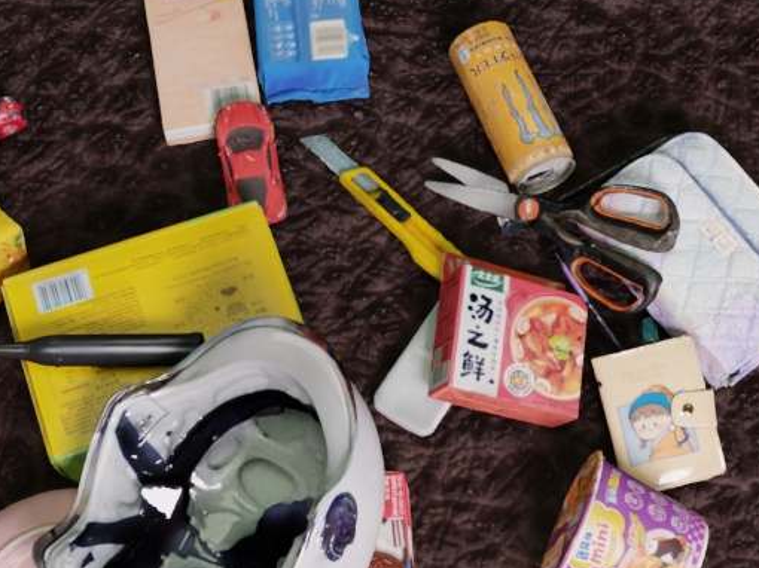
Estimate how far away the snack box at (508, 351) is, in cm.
107.7
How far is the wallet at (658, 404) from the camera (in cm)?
107.0
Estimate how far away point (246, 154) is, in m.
1.12
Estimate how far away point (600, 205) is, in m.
1.16
